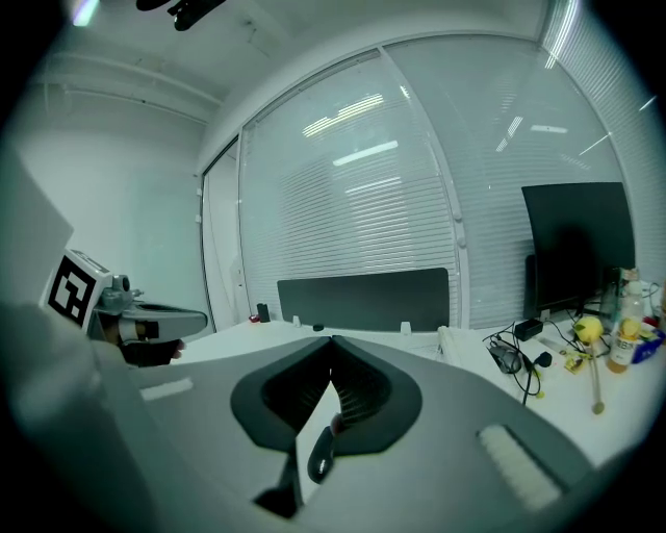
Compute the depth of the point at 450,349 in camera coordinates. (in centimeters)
32.8 centimeters
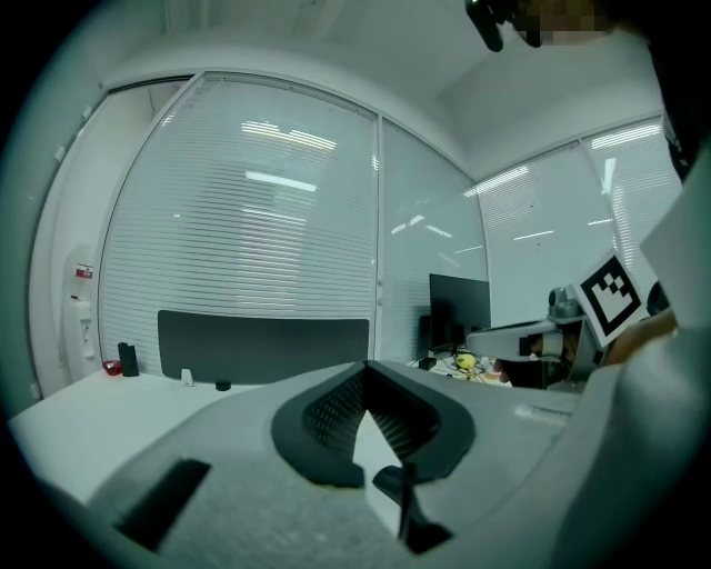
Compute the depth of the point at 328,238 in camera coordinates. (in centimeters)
67.2 centimeters
